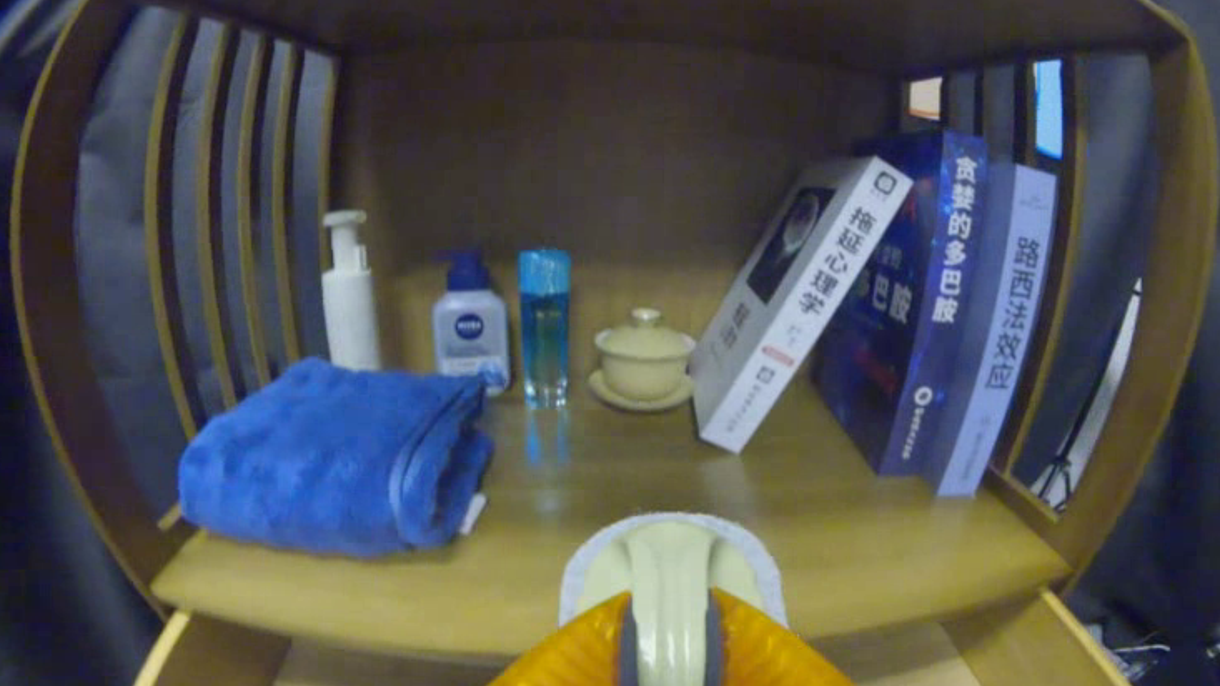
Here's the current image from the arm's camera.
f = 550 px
Find a small white bottle and give the pixel. <470, 337>
Can you see the wooden countertop? Yes
Find a blue bottle. Give the pixel, then the depth in m. <545, 325>, 0.411 m
Give a pixel on a white pump bottle, and its distance along the optical axis in m. <350, 295>, 0.368 m
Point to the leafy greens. No leafy greens in view, so I can't say.
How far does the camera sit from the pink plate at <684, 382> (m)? This photo doesn't show any pink plate.
